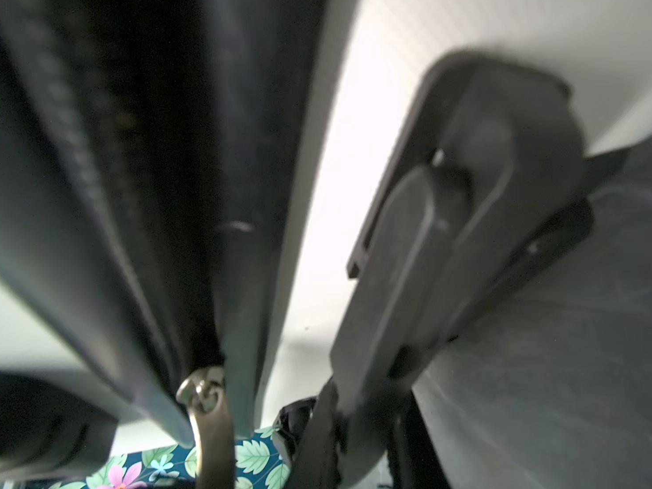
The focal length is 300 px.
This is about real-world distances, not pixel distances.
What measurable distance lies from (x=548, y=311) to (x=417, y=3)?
0.339ft

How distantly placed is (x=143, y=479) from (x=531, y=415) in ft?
2.067

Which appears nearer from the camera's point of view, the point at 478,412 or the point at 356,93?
the point at 356,93

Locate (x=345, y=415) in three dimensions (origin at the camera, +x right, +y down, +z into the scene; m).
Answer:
(0.005, 0.036, 0.069)

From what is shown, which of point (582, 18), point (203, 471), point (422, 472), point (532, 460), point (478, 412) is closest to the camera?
point (582, 18)

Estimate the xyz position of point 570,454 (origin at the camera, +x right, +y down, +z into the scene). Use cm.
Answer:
(8.0, 6.5, 9.2)

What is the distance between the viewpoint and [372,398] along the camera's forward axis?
65mm

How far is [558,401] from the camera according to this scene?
9.5 centimetres

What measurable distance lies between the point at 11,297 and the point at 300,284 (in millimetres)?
57

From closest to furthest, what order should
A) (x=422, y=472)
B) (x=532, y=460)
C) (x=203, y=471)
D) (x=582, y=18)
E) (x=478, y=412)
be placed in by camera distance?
1. (x=582, y=18)
2. (x=422, y=472)
3. (x=203, y=471)
4. (x=532, y=460)
5. (x=478, y=412)

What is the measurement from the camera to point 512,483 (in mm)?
114

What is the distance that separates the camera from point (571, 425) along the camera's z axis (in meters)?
0.091

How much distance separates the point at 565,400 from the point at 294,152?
114 mm

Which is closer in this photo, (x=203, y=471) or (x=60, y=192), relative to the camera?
(x=60, y=192)

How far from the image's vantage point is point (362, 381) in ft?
0.201

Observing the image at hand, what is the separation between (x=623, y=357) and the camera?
0.252 ft

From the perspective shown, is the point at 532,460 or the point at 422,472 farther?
the point at 532,460

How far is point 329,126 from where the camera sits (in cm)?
4.9

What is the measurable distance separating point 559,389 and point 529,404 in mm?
15

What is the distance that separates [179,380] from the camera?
9.0cm

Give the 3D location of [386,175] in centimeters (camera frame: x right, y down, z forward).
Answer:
(1.1, -1.1, 5.1)

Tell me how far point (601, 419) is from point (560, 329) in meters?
0.025

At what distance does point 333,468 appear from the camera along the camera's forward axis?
6.5cm
